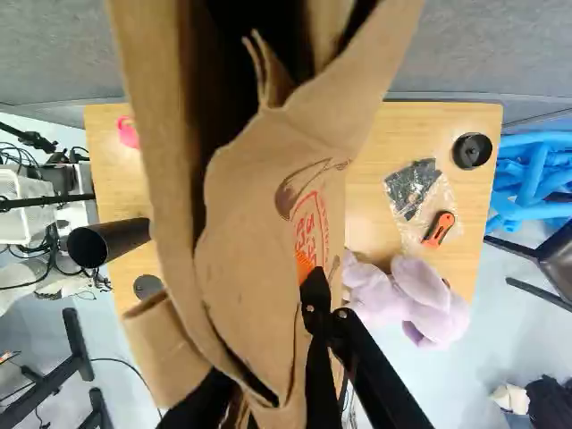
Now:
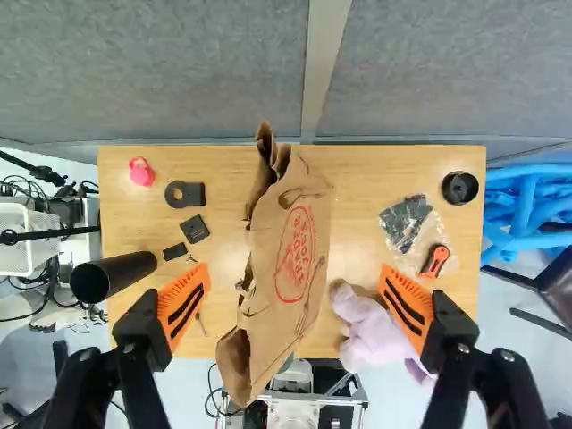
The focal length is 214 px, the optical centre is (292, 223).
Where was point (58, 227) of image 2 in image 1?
[52, 194]
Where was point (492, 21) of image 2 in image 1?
out of view
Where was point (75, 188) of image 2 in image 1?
[66, 154]
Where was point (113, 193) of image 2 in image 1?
[104, 157]
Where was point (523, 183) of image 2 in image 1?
[534, 151]
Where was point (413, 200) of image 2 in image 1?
[421, 164]
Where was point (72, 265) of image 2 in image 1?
[70, 232]
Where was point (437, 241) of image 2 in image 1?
[443, 208]
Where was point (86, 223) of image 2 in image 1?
[80, 191]
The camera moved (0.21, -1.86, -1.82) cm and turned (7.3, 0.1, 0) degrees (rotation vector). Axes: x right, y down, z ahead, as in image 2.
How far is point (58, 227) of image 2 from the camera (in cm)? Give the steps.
Match in image 1: (52, 194)
Lens distortion: too large to triangulate
Estimated depth ≈ 67.7 cm
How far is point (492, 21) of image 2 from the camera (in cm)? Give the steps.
Match in image 1: out of view, so can't triangulate
Estimated depth ≈ 21.5 cm
